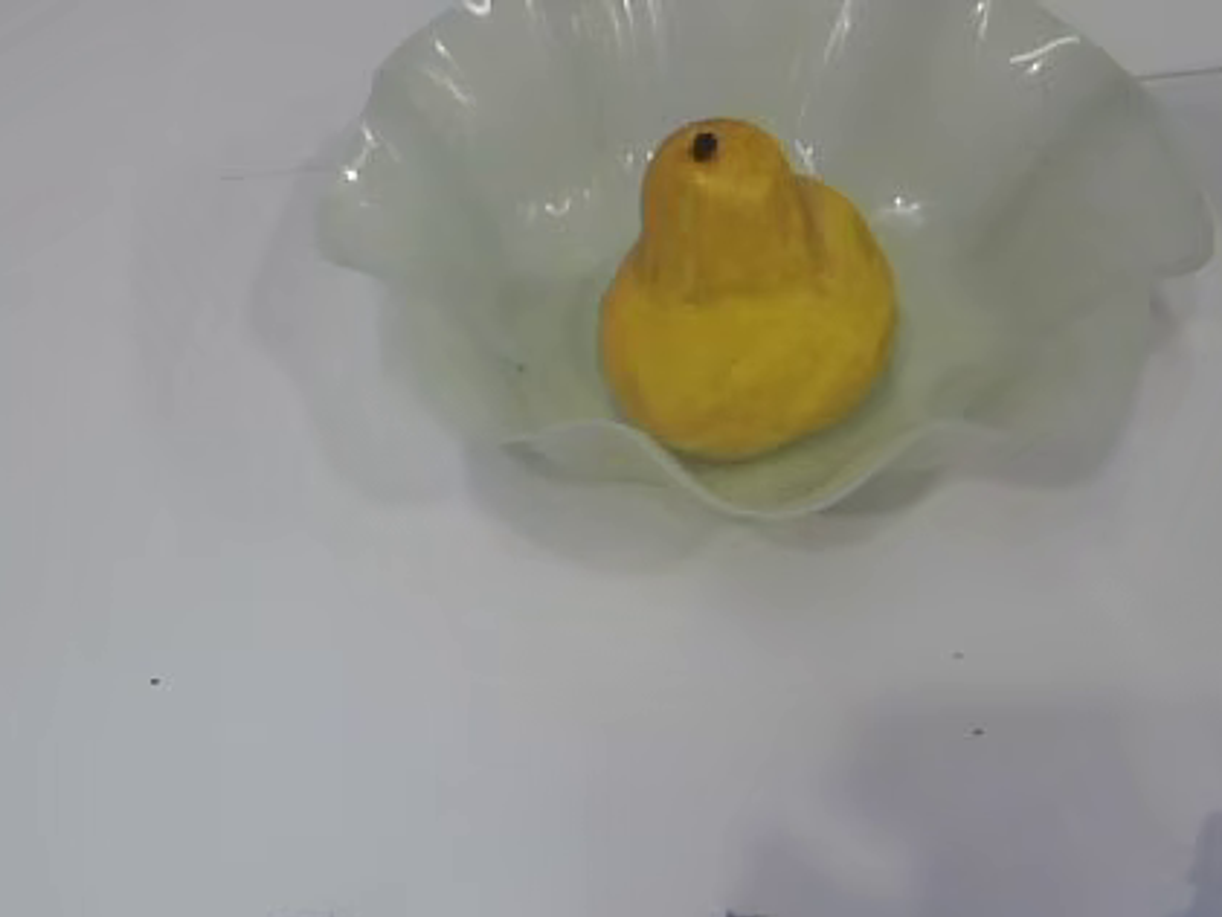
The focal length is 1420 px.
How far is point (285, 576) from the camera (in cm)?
36.8
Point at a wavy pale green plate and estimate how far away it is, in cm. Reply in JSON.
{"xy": [445, 149], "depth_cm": 40.5}
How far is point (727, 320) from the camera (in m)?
0.338
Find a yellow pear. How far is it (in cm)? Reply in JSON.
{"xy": [747, 294], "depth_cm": 33.5}
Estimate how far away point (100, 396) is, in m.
0.406
